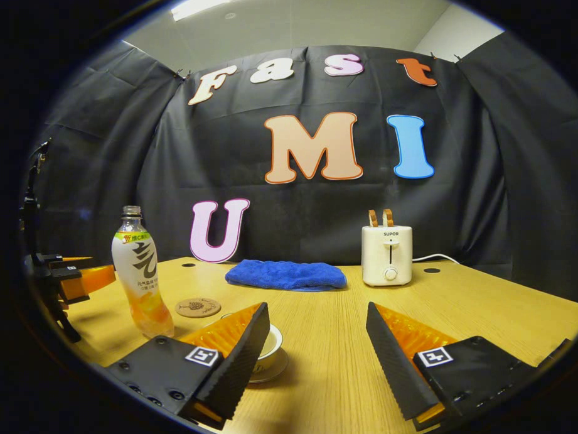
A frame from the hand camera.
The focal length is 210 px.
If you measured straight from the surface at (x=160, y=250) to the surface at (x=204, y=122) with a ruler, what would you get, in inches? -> 33.1
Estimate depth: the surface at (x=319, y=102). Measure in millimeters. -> 781
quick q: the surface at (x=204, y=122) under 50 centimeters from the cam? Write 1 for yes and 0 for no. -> 0
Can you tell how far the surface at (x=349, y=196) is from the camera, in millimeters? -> 742
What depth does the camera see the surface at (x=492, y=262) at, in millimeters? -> 476
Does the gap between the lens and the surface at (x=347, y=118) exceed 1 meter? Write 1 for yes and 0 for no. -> 0
